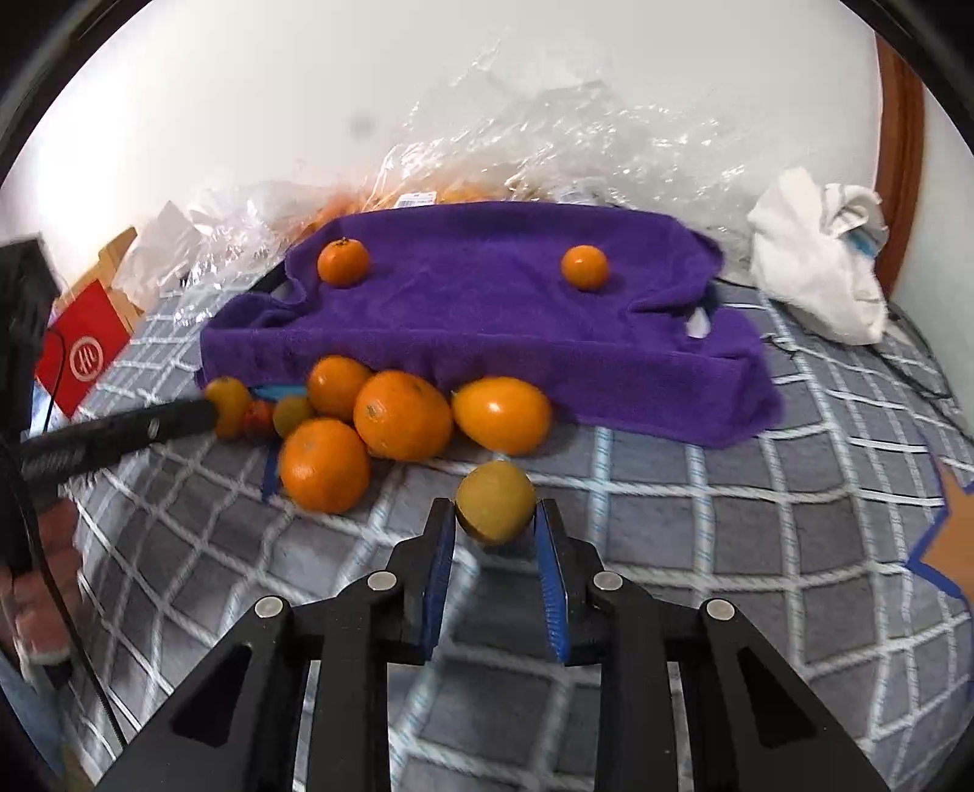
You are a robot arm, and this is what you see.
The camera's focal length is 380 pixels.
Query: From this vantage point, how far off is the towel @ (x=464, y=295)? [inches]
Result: It's 9.8 in away.
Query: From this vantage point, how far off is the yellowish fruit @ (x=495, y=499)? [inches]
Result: It's 4.4 in away.
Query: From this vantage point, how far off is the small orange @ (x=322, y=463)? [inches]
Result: It's 5.3 in away.
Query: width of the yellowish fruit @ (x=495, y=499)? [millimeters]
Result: Best guess: 26 mm.
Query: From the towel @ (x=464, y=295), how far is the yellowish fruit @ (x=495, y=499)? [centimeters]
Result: 17.4 cm
